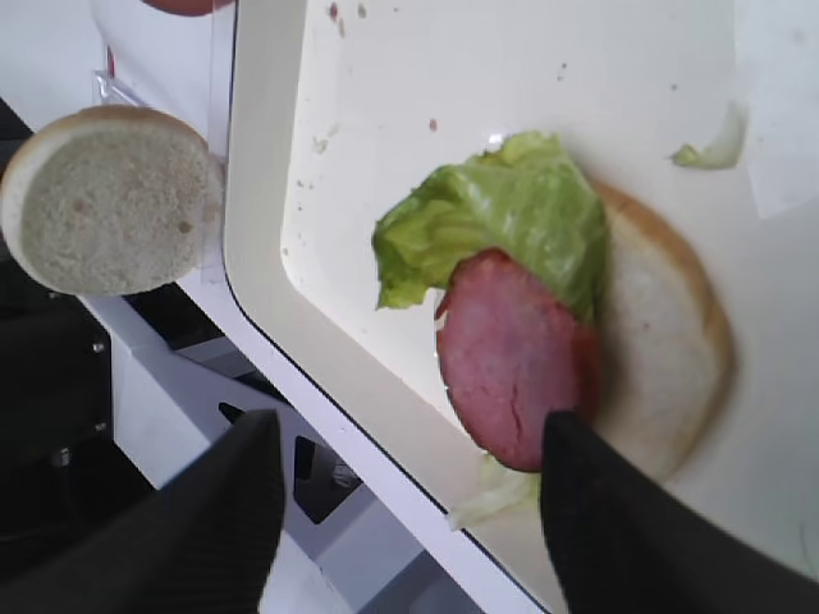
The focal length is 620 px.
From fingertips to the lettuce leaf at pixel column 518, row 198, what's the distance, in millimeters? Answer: 66 millimeters
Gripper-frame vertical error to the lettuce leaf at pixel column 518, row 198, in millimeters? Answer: 40 millimeters up
